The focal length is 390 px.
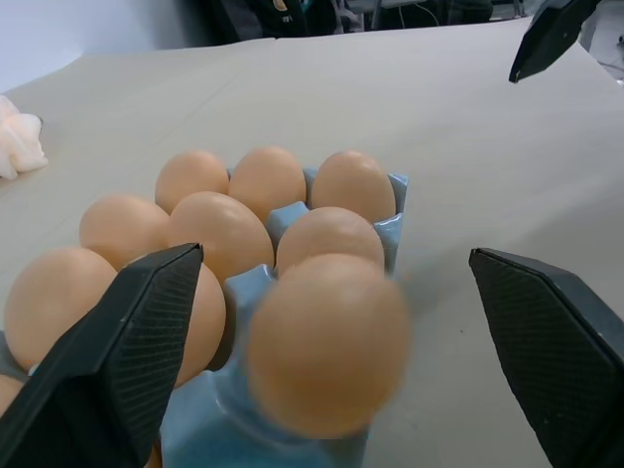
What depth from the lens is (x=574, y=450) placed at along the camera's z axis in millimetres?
64

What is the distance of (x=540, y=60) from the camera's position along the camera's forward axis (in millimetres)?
183

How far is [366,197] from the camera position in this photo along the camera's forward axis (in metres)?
0.179

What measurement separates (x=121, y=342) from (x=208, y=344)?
2.52 inches

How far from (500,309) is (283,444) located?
2.55 inches

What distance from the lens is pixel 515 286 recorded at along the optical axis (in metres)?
0.081

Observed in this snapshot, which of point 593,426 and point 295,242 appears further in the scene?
point 295,242

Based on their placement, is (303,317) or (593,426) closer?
(593,426)

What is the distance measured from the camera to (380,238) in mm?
157

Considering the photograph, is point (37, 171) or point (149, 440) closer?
point (149, 440)

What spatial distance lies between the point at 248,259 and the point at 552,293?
0.109 metres

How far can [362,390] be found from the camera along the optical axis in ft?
0.309

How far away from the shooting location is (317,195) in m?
0.189

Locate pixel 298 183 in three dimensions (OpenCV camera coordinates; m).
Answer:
(-0.007, -0.025, 0.197)

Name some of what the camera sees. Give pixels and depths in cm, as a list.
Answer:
- tan egg (328, 341): 9.3 cm
- carton (206, 431): 10.5 cm

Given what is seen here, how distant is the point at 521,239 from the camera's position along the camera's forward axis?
0.199m

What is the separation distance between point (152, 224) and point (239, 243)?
0.143ft

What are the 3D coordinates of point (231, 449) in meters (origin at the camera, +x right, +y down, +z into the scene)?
(-0.021, 0.058, 0.104)
